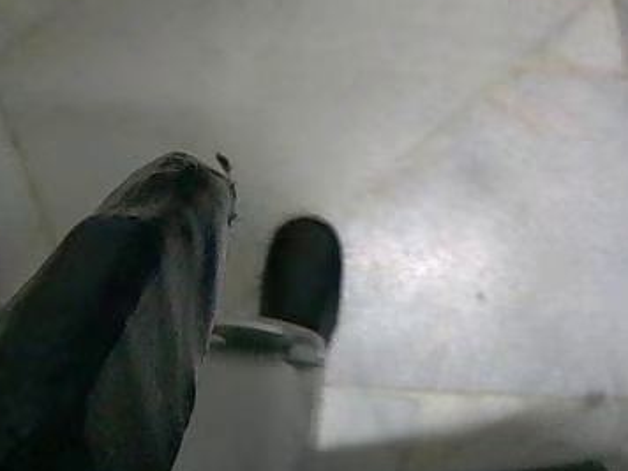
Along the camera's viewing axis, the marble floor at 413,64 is 620mm out.
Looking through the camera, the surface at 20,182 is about 637mm away.
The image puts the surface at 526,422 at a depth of 660mm.
